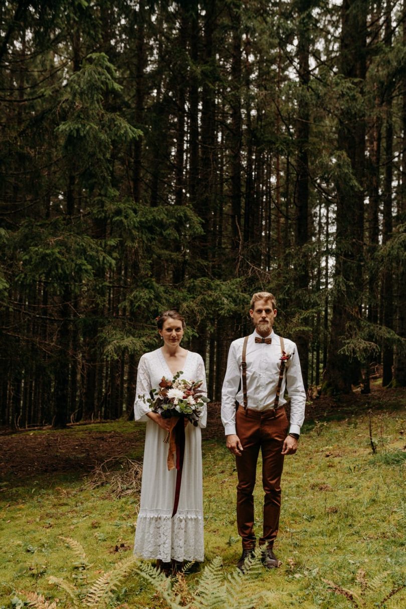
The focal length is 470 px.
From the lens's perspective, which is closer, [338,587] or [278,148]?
[338,587]

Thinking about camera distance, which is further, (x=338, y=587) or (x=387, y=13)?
(x=387, y=13)

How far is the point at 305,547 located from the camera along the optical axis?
480 cm

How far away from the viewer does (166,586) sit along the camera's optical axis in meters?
2.60

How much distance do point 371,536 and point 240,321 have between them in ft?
21.2

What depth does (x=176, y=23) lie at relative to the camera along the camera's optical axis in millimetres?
13281

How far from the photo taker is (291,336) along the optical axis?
10398 millimetres

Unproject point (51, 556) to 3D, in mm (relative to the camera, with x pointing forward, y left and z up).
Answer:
(5164, 1644, -2747)

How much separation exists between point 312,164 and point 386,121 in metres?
2.62

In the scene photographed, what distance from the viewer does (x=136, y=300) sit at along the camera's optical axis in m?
8.54

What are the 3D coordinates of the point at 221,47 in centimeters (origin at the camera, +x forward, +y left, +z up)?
(1420, -56, 771)

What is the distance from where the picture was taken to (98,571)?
4.56 m

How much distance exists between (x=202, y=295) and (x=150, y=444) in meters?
5.16

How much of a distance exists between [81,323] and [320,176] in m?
6.47

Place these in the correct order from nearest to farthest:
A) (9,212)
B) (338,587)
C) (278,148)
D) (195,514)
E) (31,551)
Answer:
1. (338,587)
2. (195,514)
3. (31,551)
4. (9,212)
5. (278,148)

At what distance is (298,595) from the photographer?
380 cm

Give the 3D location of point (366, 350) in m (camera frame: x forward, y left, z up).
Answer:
(10.68, -3.68, -1.03)

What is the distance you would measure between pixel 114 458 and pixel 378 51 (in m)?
12.0

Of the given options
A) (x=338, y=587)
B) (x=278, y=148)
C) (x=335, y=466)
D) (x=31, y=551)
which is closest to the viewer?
(x=338, y=587)

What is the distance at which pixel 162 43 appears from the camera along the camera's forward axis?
12.8m

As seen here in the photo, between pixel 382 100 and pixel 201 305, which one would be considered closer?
pixel 201 305

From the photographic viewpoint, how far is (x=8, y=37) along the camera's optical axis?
8.05 metres

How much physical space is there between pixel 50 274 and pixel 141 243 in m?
2.00
